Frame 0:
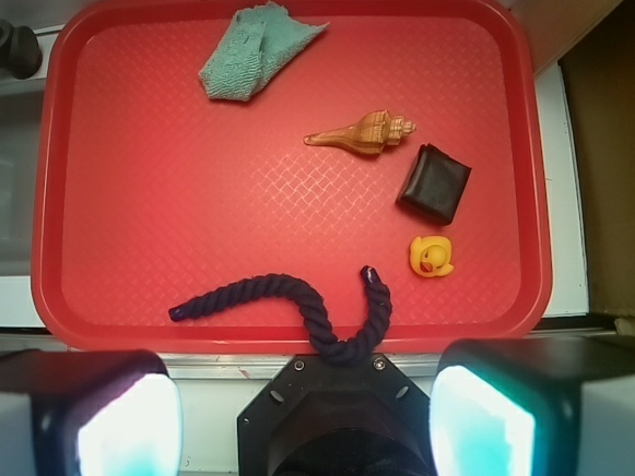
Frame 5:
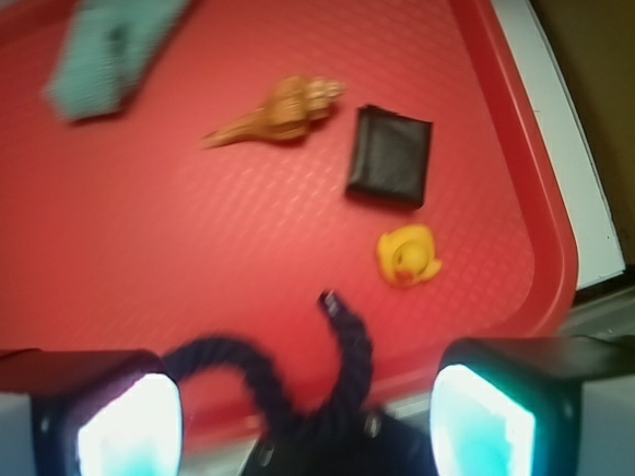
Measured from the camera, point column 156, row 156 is 216 millimeters away.
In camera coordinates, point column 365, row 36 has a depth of 228 millimeters.
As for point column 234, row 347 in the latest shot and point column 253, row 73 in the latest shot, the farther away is point column 253, row 73 in the latest shot.
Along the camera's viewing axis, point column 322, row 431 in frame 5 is 176 millimeters out.
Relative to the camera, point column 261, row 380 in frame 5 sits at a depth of 184 millimeters.
